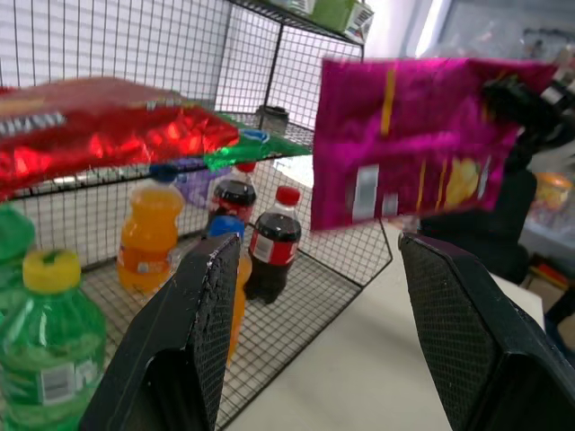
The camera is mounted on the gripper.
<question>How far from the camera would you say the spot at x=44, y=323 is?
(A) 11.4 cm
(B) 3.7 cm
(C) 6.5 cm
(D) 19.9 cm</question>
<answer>(D)</answer>
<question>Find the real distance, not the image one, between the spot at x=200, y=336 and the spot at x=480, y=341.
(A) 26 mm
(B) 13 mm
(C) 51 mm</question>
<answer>(C)</answer>
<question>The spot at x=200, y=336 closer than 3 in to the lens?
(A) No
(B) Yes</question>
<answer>(B)</answer>
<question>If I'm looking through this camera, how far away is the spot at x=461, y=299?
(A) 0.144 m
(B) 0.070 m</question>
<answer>(B)</answer>
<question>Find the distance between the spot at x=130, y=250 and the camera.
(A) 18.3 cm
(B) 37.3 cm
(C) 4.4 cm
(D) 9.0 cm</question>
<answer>(B)</answer>
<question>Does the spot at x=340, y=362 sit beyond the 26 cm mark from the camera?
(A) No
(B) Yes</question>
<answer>(B)</answer>
